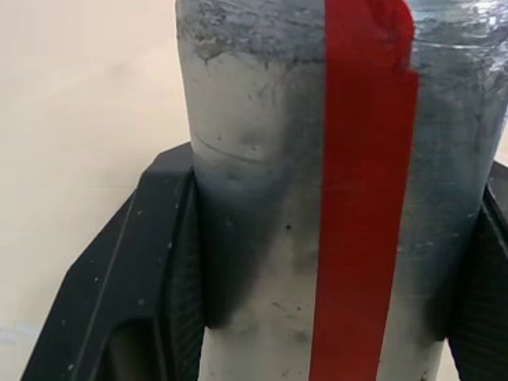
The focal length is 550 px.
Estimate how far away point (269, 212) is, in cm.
6.7
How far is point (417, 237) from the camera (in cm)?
6.7
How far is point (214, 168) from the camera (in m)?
0.07
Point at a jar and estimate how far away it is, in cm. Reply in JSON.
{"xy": [350, 164], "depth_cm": 6.2}
